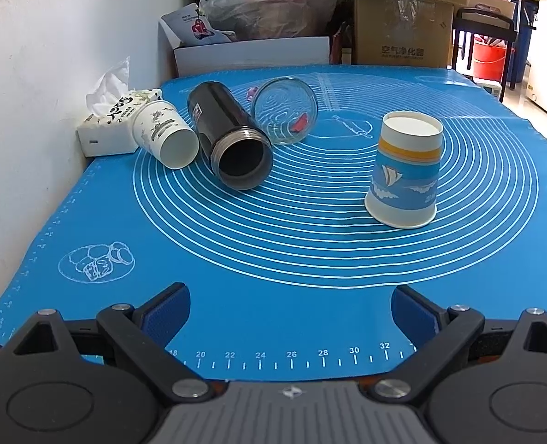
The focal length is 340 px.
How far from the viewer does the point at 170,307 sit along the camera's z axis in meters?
0.12

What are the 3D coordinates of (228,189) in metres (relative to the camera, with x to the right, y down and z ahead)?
(-0.046, -0.033, 0.350)

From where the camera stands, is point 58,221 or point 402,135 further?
point 58,221

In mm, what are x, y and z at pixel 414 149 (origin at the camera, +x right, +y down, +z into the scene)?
(107, -55, 244)

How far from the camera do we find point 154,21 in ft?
2.06

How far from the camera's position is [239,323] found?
22.5 cm

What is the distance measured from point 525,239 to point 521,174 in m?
0.13

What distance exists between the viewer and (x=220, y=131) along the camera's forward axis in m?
0.33

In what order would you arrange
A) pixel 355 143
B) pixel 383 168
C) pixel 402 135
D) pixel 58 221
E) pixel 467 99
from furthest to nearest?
pixel 467 99 → pixel 355 143 → pixel 58 221 → pixel 383 168 → pixel 402 135

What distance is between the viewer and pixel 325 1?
2.319 ft

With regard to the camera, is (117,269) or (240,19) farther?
(240,19)

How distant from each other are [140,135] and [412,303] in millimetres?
366

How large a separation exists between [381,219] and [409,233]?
28 millimetres

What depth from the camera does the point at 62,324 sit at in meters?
0.08

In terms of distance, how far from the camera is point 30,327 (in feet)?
0.25

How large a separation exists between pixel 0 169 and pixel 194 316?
10.37 inches

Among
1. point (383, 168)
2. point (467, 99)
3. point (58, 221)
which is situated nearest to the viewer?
point (383, 168)

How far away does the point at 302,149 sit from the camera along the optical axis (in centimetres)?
40.2

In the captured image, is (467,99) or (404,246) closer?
(404,246)

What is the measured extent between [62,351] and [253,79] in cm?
65.9

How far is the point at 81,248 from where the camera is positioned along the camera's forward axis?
29.5 centimetres

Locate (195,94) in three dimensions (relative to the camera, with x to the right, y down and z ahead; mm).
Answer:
(-105, -167, 426)

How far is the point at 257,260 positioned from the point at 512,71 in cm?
253.0
